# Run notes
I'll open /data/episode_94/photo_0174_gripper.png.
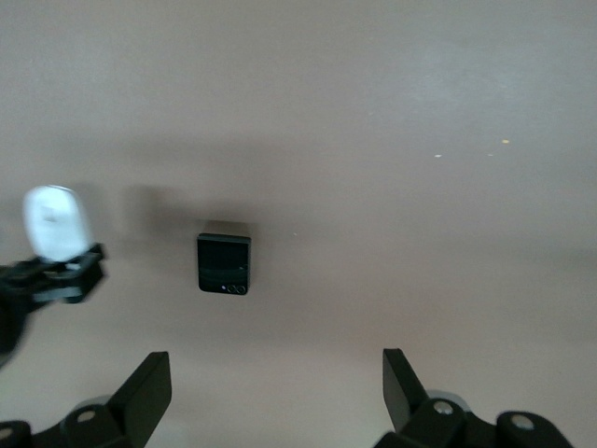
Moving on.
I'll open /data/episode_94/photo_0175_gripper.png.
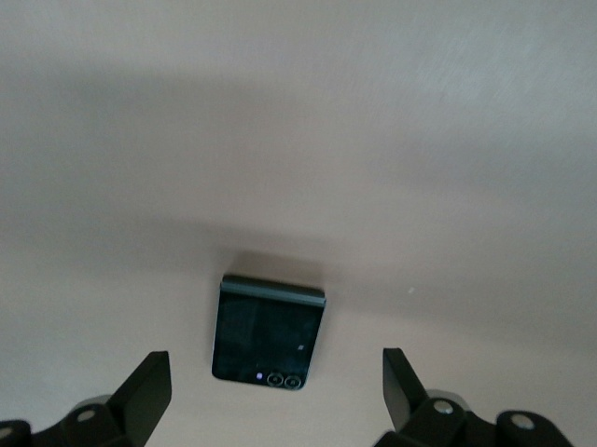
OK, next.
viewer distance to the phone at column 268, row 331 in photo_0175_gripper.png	24.4 cm.
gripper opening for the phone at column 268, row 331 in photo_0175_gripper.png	6.8 cm.
